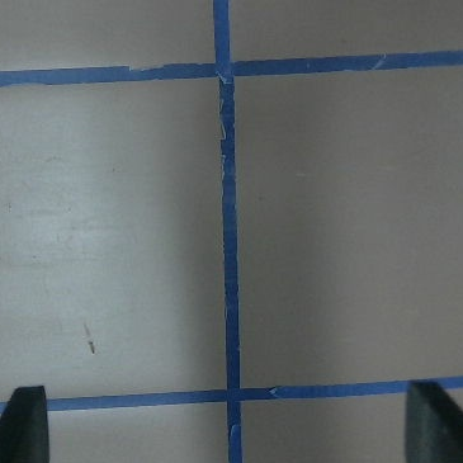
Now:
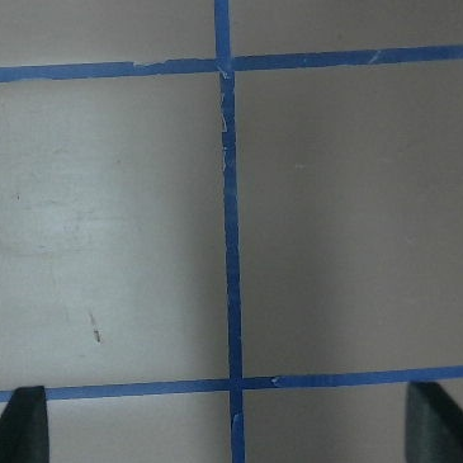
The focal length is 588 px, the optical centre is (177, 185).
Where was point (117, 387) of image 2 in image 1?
[112, 398]
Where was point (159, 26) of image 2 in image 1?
[155, 29]
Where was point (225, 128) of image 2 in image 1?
[224, 136]
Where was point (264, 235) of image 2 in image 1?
[263, 245]
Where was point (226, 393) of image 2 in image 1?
[223, 405]
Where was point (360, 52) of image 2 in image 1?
[365, 57]
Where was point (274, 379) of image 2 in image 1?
[272, 390]
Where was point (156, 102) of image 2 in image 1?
[153, 108]
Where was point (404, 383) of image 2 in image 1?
[404, 392]
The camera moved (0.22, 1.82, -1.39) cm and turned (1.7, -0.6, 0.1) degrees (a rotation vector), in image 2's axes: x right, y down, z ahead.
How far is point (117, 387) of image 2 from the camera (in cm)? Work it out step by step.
In image 1: (112, 398)
Lens distortion: small
With the camera's turn undone = (112, 398) rotated by (-1.7, 0.6, -0.1) degrees = (118, 418)
Disparity in y = 418 - 387 = 31 px
Pixels from centre = 418 - 185 = 233 px
Depth = (focal length × move down - pixels from centre × move ahead) / disparity = (588 × 1.82 - 233 × (-1.39)) / 31 = (1070.16 - (-323.87)) / 31 = 1394.03 / 31 = 45.0 cm
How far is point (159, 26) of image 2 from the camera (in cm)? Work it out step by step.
In image 1: (155, 29)
Lens distortion: small
With the camera's turn undone = (155, 29) rotated by (-1.7, 0.6, -0.1) degrees = (161, 48)
Disparity in y = 48 - 26 = 22 px
Pixels from centre = 48 - 185 = -137 px
Depth = (focal length × move down - pixels from centre × move ahead) / disparity = (588 × 1.82 - (-137) × (-1.39)) / 22 = (1070.16 - 190.43) / 22 = 879.73 / 22 = 40.0 cm
